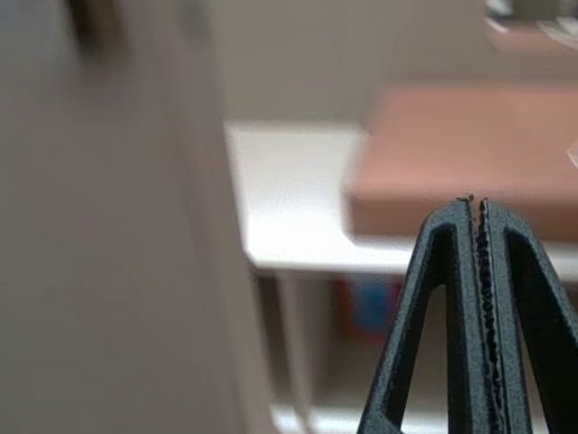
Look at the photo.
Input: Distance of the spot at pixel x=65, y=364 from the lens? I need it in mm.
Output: Around 745 millimetres.
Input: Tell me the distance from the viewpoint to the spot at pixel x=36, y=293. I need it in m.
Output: Looks like 0.708 metres.
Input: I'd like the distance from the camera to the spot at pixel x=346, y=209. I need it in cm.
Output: Depth: 107.1 centimetres.
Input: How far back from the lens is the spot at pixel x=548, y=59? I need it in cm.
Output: 129.3 centimetres from the camera.
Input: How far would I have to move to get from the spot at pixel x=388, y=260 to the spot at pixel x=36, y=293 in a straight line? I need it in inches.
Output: ~19.6 inches
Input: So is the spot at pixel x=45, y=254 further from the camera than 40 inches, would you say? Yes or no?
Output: no
